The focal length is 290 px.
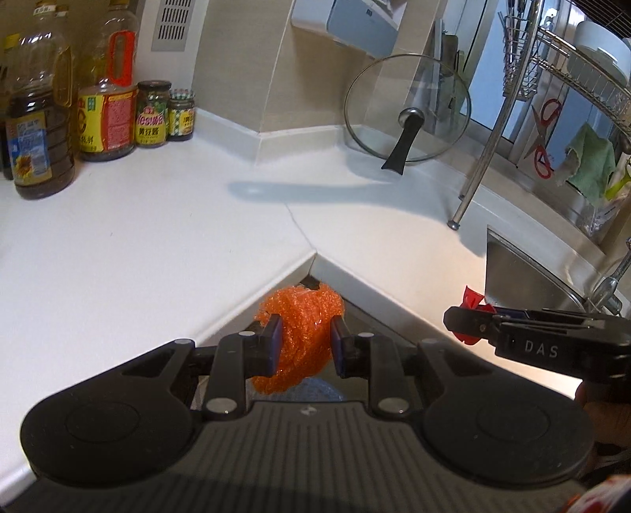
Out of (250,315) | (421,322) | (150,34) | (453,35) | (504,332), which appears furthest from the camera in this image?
(453,35)

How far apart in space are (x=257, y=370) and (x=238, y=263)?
0.713ft

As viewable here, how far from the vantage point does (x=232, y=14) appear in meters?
0.410

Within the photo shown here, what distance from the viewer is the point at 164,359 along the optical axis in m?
0.082

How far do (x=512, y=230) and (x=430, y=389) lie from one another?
816 millimetres

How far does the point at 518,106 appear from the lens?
2.236 ft

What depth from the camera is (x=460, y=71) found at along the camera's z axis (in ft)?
2.325

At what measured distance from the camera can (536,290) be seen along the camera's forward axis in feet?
1.996

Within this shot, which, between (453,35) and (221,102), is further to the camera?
(453,35)

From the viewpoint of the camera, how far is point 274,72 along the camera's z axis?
0.426 m

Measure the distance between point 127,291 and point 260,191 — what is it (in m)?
0.261

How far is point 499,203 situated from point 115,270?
87.4cm

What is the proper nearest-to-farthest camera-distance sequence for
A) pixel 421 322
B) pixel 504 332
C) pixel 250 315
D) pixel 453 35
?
pixel 504 332 → pixel 250 315 → pixel 421 322 → pixel 453 35

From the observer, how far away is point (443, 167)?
29.88 inches

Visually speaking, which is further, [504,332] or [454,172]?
[454,172]

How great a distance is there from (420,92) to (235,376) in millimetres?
902

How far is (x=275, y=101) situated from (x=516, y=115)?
78.6 cm

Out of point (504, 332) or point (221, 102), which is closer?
point (504, 332)

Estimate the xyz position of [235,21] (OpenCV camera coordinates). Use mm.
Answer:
(-136, -428, 414)

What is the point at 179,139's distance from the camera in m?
0.525

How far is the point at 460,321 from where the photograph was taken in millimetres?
176

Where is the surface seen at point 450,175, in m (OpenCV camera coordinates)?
(0.408, -0.216, 0.755)

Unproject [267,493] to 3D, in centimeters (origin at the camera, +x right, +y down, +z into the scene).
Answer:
(-0.7, 4.1, 3.6)
